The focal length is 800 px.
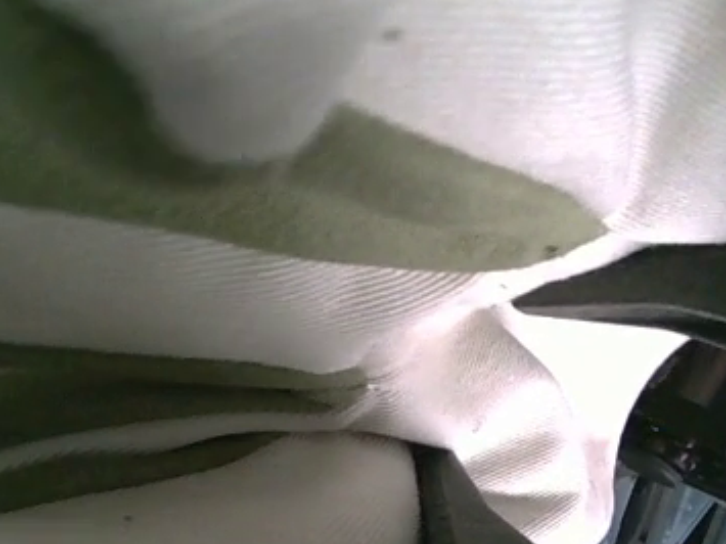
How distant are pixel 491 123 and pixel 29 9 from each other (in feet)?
0.126

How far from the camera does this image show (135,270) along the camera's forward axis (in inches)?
3.03

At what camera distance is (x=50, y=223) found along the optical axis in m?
0.072

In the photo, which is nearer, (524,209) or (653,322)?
(524,209)

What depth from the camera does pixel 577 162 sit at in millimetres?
80

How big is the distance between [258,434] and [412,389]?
0.94 inches

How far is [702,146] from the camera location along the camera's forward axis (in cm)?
8.1

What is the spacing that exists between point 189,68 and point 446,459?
0.269 feet

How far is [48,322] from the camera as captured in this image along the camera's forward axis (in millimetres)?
82

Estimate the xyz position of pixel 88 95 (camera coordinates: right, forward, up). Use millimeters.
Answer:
(-21, 64, 13)

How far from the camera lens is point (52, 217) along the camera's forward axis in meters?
0.072

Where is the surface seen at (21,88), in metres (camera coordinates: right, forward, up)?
(-0.026, 0.064, 0.014)

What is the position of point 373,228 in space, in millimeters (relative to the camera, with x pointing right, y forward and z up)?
(1, 80, 4)

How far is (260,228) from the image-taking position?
0.076 m

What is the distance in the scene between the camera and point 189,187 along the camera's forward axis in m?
0.071

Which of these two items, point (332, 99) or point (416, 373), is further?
point (416, 373)

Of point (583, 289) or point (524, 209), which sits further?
point (583, 289)

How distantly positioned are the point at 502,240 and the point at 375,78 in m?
0.024

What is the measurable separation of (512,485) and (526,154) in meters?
0.089

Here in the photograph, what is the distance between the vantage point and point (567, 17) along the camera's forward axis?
6.6 cm

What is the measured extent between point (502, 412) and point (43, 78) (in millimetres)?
96
